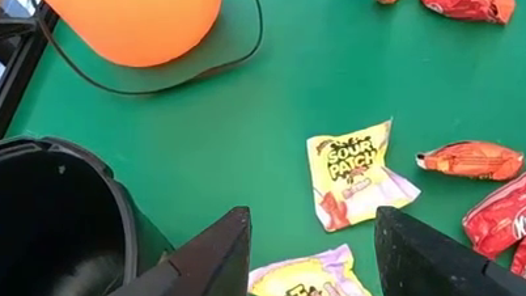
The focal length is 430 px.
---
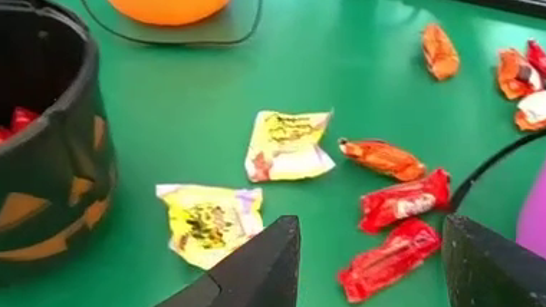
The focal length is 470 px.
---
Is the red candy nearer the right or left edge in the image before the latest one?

right

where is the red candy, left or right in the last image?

right

